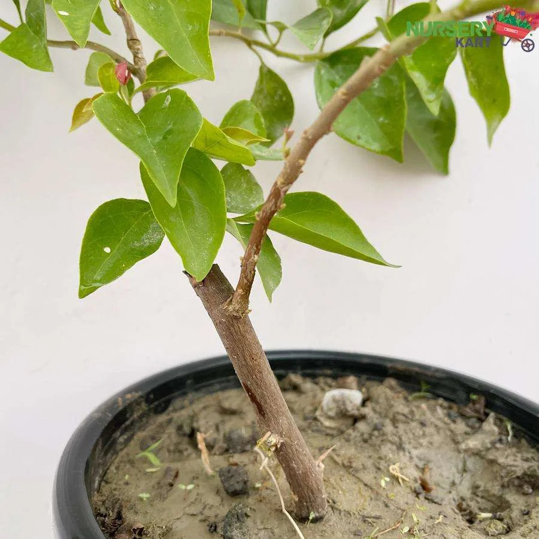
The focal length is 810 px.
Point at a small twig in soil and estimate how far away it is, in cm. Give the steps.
Pixel: (204, 453)
Opposite edges: (198, 432), (210, 475)
Size in the image = √((210 − 198)² + (475 − 432)²) = 45 px
Actual size ≈ 1.9 cm
Depth = focal length × actual size ÷ size in the image = 810 × 1.9 ÷ 45 = 34.2 cm
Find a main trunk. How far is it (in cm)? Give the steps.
Pixel: (264, 394)
Opposite edges: (208, 273), (321, 516)
Size in the image = √((321 − 208)² + (516 − 273)²) = 268 px
Actual size ≈ 10.4 cm
Depth = focal length × actual size ÷ size in the image = 810 × 10.4 ÷ 268 = 31.4 cm
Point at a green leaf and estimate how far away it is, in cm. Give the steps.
Pixel: (320, 226)
Opposite edges: (253, 209), (391, 265)
Size in the image = √((391 − 253)² + (265 − 209)²) = 149 px
Actual size ≈ 5.3 cm
Depth = focal length × actual size ÷ size in the image = 810 × 5.3 ÷ 149 = 28.8 cm
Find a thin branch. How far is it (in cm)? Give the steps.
Pixel: (284, 53)
Opposite edges: (209, 35), (375, 35)
Size in the image = 375 − 209 = 166 px
Actual size ≈ 8.7 cm
Depth = focal length × actual size ÷ size in the image = 810 × 8.7 ÷ 166 = 42.5 cm
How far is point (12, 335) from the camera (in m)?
0.43
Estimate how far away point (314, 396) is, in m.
0.41
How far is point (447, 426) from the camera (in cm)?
38.4
